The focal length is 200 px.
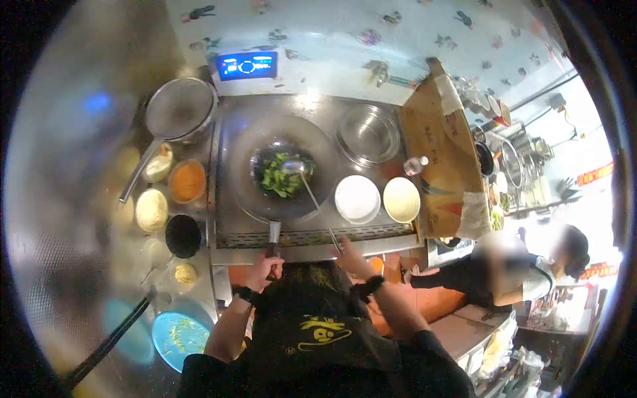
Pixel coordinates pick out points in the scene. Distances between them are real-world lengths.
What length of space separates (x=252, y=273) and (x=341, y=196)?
18.26 inches

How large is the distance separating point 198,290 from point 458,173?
1.168m

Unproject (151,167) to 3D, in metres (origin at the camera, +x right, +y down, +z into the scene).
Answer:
(-0.718, -0.148, 0.659)

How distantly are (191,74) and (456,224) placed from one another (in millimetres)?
1382

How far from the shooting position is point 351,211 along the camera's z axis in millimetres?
832

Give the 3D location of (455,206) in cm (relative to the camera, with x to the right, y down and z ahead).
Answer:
(64.1, 2.6, 78.6)

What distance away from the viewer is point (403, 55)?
645mm

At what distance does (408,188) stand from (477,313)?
1.603 meters

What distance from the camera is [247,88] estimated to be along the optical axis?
2.558 feet

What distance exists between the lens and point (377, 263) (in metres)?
1.135

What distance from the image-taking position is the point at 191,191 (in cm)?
69.4

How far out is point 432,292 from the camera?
1587 mm

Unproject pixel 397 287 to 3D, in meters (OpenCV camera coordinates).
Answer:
(0.753, 0.805, 1.677)

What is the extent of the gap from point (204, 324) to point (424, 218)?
1.084m

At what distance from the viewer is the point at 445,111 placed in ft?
2.133

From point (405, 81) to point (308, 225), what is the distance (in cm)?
80.0

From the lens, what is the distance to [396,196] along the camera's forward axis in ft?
2.844

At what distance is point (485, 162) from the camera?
2.515ft
